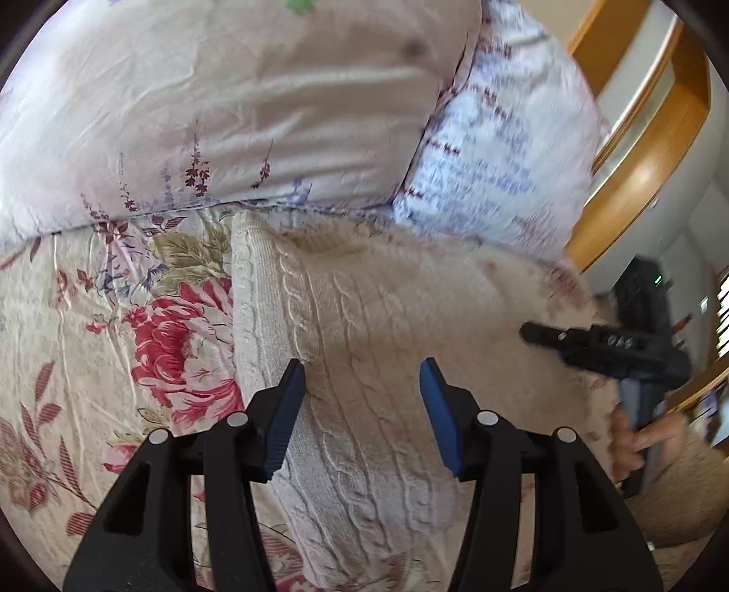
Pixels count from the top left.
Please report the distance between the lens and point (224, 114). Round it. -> roughly 14 centimetres
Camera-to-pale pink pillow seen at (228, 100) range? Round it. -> roughly 13 centimetres
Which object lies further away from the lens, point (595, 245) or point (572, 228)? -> point (595, 245)
